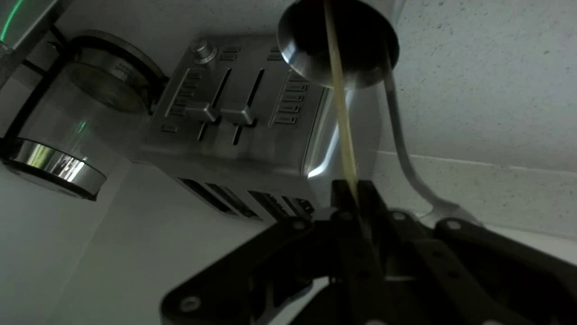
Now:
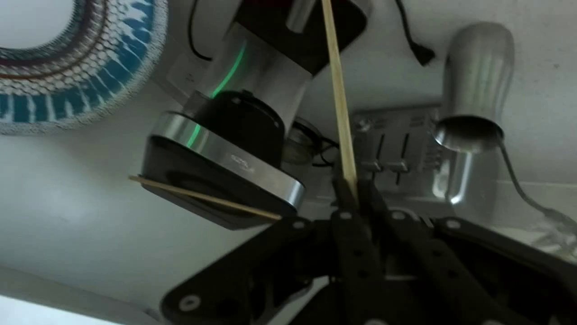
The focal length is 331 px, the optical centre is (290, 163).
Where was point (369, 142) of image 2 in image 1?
[209, 80]
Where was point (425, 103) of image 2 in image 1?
hidden
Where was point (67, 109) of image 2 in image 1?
out of view
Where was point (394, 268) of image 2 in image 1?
on the gripper
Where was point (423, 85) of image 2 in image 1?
out of view
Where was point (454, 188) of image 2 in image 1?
[315, 155]
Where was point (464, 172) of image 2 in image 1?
[333, 131]
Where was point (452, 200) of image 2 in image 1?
[310, 172]
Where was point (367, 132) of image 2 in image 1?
[208, 65]
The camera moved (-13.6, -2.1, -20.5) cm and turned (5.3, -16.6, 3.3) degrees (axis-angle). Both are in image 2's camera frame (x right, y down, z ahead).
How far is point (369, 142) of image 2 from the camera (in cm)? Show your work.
Same point in image 1: (209, 80)
Lens distortion: small
Corrected for the turn = (209, 80) rotated by (-5.3, 16.6, -3.3) degrees = (304, 116)
Parallax in x = 304 - 369 = -65 px
Pixels from centre = 304 - 290 = 14 px
Depth = (focal length * move right - pixels from centre * move ahead) / parallax = (331 * (-13.6) - 14 * (-20.5)) / (-65) = (-4501.6 - (-287)) / (-65) = -4214.6 / (-65) = 64.8 cm
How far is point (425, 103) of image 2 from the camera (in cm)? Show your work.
Same point in image 1: hidden, so can't triangulate
Depth by eye: about 61.3 cm
